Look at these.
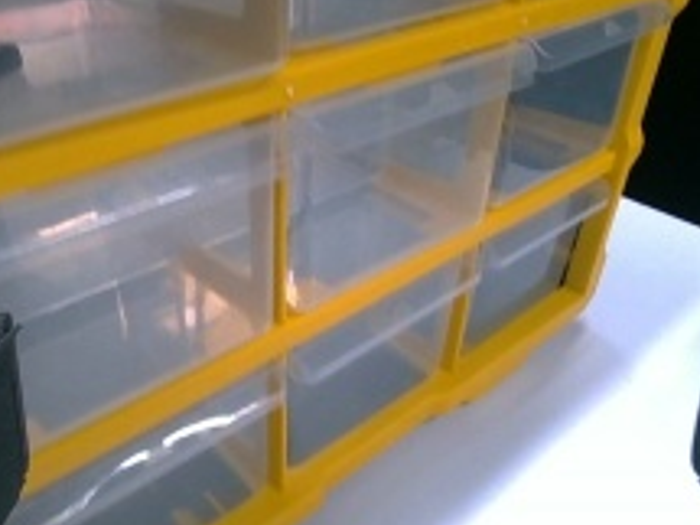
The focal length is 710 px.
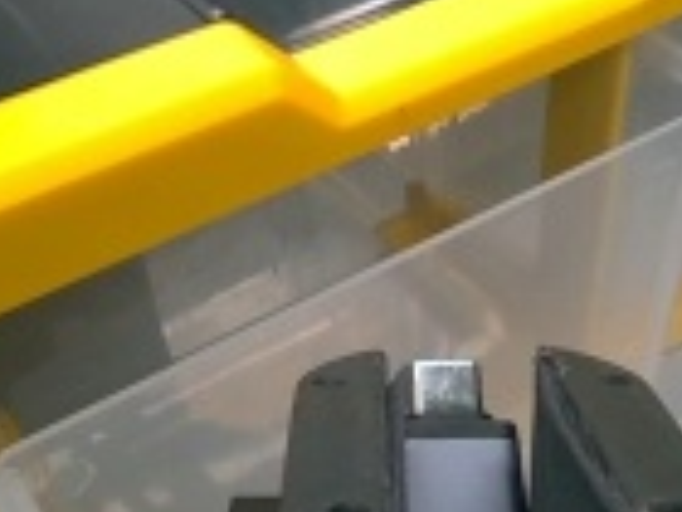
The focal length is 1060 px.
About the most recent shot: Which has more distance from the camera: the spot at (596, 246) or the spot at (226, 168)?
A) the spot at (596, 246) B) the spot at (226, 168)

A

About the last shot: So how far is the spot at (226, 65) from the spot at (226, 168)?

0.012 meters

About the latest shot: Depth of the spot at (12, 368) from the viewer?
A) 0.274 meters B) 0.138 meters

B

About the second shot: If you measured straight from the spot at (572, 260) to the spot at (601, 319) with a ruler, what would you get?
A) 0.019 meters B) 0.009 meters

A

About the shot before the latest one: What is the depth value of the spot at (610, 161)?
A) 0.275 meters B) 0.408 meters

B

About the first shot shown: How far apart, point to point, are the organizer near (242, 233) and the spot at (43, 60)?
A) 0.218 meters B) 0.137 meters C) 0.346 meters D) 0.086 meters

D

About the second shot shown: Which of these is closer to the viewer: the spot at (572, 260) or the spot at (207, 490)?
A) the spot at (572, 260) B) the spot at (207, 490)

B

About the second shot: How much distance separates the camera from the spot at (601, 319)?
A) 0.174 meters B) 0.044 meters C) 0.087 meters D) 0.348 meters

A

